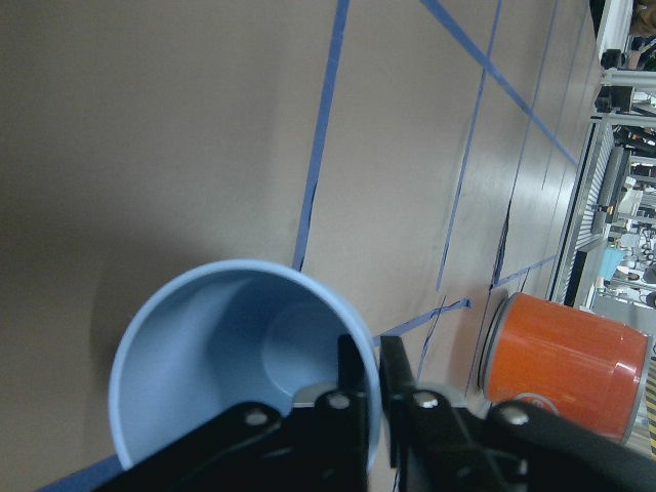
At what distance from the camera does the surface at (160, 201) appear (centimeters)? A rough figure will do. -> 17 cm.
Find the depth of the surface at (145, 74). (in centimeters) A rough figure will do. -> 15 cm.
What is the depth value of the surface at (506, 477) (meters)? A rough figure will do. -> 0.10 m.
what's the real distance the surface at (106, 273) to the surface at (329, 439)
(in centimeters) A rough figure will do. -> 10 cm.
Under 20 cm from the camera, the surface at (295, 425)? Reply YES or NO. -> YES.
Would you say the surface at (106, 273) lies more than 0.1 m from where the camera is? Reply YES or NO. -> YES.
